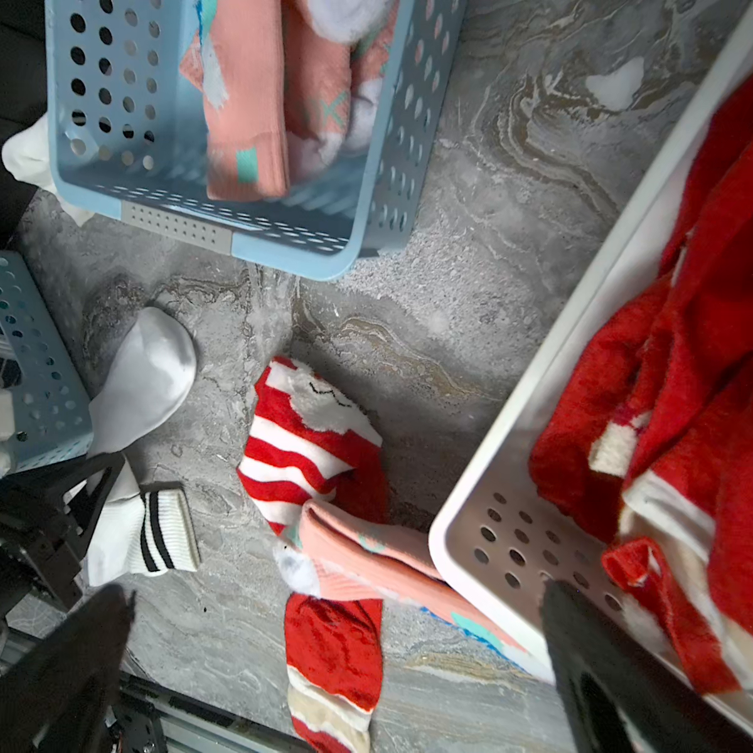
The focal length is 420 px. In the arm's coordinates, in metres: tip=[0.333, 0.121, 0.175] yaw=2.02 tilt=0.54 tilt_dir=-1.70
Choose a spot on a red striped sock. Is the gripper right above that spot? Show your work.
Red striped sock: at (310, 443)
Going straight down, the gripper lands at: (475, 416)
Error right in the picture: about -0.088 m
Error up in the picture: about -0.019 m
Picture right, in the arm's axes = (cos(yaw), sin(yaw)) = (cos(2.02), sin(2.02)) = (-0.434, 0.901)
Picture up, in the arm's axes = (-sin(yaw), cos(yaw)) = (-0.901, -0.434)
Move = error right * picture right + error up * picture up = -0.088 * (-0.434, 0.901) + (-0.019) * (-0.901, -0.434) = (0.055, -0.071) m
Goal = tip + move = (0.333, 0.121) + (0.055, -0.071) = (0.388, 0.050) m
Distance to move = sqrt(0.055^2 + (-0.071)^2) = 0.090 m
Lined up (within 0.02 m)? 0.090 >= 0.02, so no
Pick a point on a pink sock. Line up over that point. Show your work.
Pink sock: at (363, 560)
Going straight down, the gripper lands at: (475, 416)
Error right in the picture: about -0.035 m
Error up in the picture: about -0.051 m
Picture right, in the arm's axes = (cos(yaw), sin(yaw)) = (cos(2.02), sin(2.02)) = (-0.434, 0.901)
Picture up, in the arm's axes = (-sin(yaw), cos(yaw)) = (-0.901, -0.434)
Move = error right * picture right + error up * picture up = -0.035 * (-0.434, 0.901) + (-0.051) * (-0.901, -0.434) = (0.061, -0.009) m
Goal = tip + move = (0.333, 0.121) + (0.061, -0.009) = (0.394, 0.112) m
Distance to move = sqrt(0.061^2 + (-0.009)^2) = 0.062 m
Lined up to begin with (within 0.02 m)? 0.062 >= 0.02, so no
